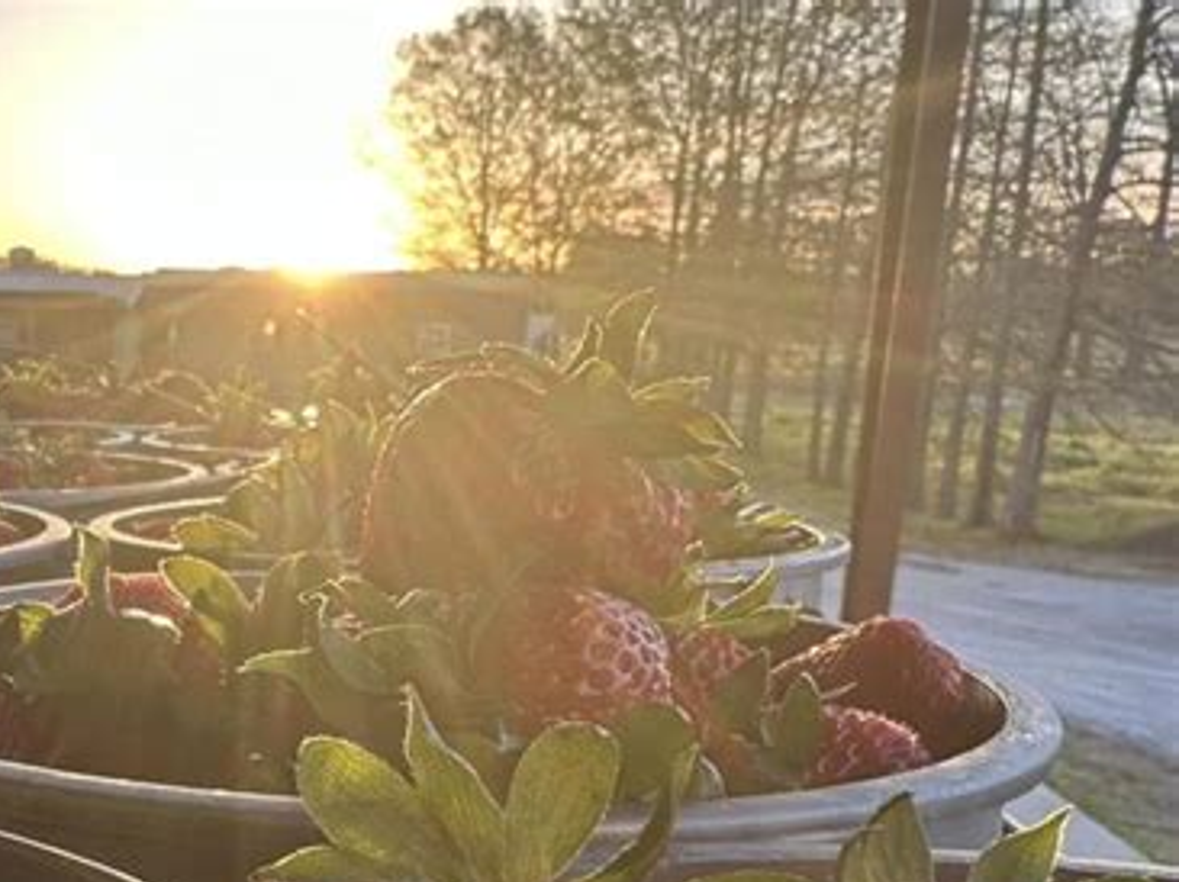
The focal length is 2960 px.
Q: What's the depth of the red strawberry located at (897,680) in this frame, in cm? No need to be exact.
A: 59 cm, roughly.
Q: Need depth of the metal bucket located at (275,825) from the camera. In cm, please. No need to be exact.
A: Approximately 47 cm.
